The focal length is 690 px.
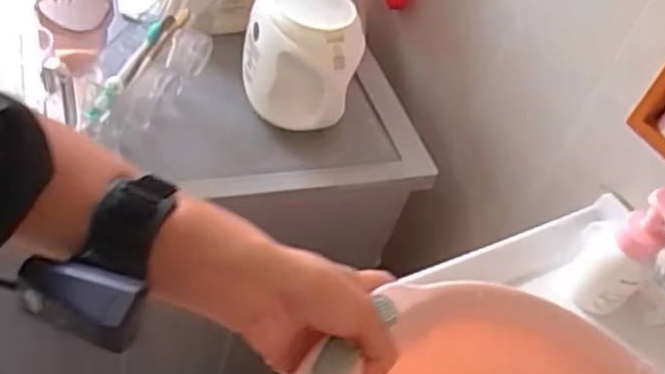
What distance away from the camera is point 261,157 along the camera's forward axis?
34.03 inches

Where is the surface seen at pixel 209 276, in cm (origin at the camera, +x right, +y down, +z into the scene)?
(-6.7, 4.7, 37.4)

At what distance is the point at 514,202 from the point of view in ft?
3.33

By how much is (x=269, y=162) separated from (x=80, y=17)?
0.30 metres

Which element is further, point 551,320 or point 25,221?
point 551,320

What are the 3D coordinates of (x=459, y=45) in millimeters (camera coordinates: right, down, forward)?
(200, -226, 1072)

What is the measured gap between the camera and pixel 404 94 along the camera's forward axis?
1.15 metres

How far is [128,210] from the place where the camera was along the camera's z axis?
1.226ft

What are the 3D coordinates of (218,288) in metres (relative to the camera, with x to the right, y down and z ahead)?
(-0.062, 0.054, 0.375)

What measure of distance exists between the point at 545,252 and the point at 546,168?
0.710 ft

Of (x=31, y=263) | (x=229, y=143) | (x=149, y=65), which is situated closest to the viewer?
(x=31, y=263)

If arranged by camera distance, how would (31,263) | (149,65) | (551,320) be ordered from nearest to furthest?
(31,263), (551,320), (149,65)

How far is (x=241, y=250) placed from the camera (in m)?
0.38

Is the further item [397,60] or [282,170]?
[397,60]

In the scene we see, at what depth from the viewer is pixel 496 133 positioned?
1.05m

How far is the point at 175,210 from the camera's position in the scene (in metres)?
0.38

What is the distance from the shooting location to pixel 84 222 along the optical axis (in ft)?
1.24

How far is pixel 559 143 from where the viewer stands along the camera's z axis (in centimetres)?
99.1

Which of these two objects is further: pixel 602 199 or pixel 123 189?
pixel 602 199

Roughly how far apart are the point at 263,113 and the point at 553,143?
0.42 m

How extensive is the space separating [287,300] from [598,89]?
0.71 meters

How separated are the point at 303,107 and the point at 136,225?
1.624ft

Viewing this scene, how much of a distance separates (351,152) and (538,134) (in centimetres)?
29.7
